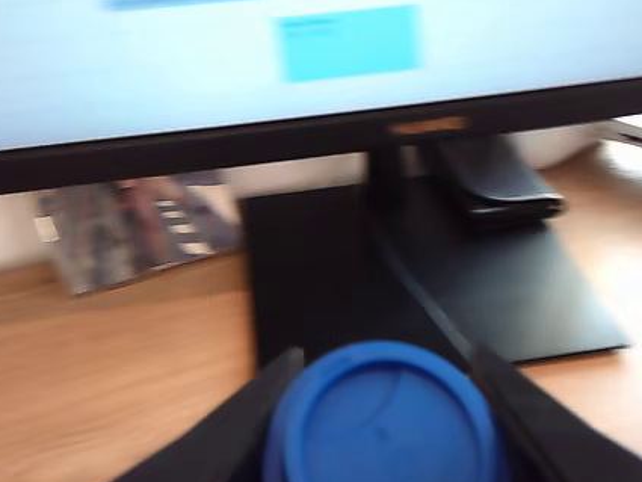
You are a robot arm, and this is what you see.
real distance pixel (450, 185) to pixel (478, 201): 2.4 centimeters
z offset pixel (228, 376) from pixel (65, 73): 9.1 centimeters
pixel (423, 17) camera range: 25.3 centimeters
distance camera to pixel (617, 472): 8.3 centimeters
